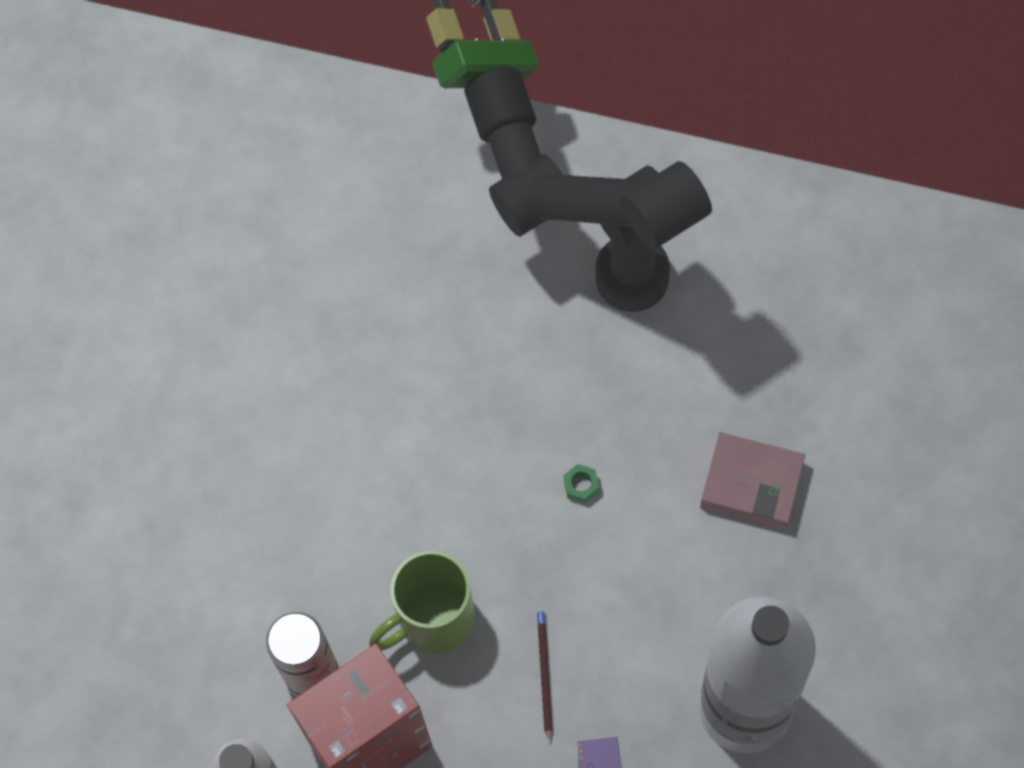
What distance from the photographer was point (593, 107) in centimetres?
330.9

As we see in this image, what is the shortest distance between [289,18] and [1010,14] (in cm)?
111.9

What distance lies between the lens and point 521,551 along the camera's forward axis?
2.115 metres

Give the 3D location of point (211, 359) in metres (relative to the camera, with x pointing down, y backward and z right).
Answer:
(-0.025, -2.199, -0.305)

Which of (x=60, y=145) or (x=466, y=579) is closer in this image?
(x=466, y=579)

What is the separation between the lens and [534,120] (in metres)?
2.120

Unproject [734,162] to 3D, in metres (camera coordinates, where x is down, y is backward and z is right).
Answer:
(-0.231, -2.259, 0.232)

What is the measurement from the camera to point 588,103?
3312 millimetres

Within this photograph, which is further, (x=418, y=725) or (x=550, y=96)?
(x=550, y=96)

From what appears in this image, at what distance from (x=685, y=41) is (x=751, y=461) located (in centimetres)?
137.4

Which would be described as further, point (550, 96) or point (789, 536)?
point (550, 96)

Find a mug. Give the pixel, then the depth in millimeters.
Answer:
[429,604], 2094 millimeters

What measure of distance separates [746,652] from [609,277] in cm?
51.6

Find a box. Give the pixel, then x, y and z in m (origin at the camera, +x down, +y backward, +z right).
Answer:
[362, 716], at (0.289, -1.882, -0.130)

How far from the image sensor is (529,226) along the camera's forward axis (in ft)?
6.864

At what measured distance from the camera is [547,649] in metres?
2.073

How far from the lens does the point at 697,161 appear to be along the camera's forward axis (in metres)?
2.261

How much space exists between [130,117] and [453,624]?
684mm

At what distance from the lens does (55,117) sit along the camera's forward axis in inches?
90.76
